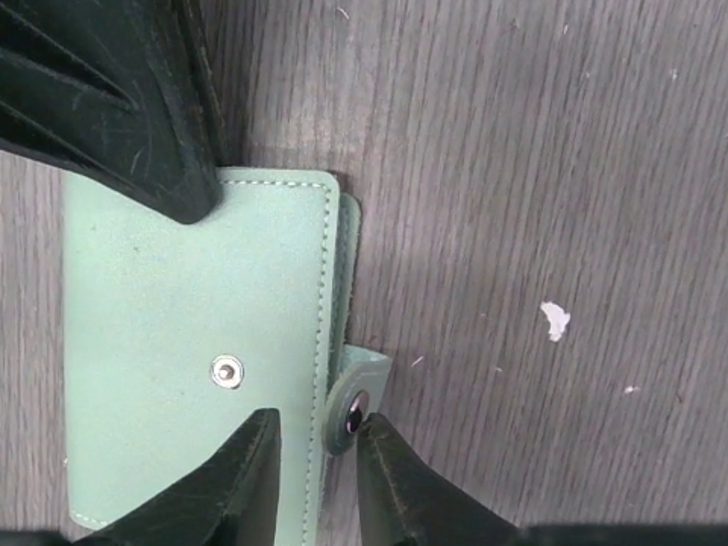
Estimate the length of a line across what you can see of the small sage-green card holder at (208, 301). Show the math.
Real size ≈ 9.1 cm
Edges: (64, 362), (389, 362)
Size in pixels = 389 - 64 = 325 px
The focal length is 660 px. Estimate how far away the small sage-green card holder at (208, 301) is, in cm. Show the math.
Distance from the camera = focal length × real size / size in pixels = 660 × 9.1 / 325 = 18.5 cm
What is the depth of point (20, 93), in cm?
13.2
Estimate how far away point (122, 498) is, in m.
0.19
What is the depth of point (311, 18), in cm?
16.0
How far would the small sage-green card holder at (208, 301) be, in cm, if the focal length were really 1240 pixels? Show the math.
Distance from the camera = focal length × real size / size in pixels = 1240 × 9.1 / 325 = 34.7 cm
